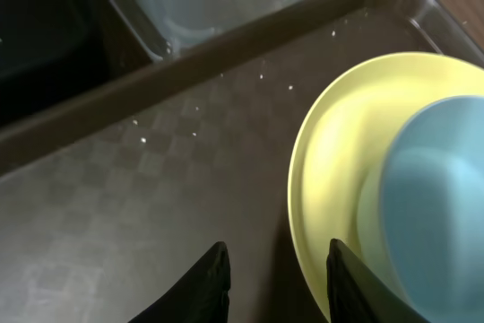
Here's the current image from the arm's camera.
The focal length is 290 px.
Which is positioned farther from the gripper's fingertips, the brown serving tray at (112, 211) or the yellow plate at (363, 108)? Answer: yellow plate
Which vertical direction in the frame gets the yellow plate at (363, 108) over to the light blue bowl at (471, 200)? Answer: down
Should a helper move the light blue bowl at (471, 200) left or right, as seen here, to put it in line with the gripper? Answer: left
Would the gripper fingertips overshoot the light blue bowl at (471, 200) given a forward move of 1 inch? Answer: no
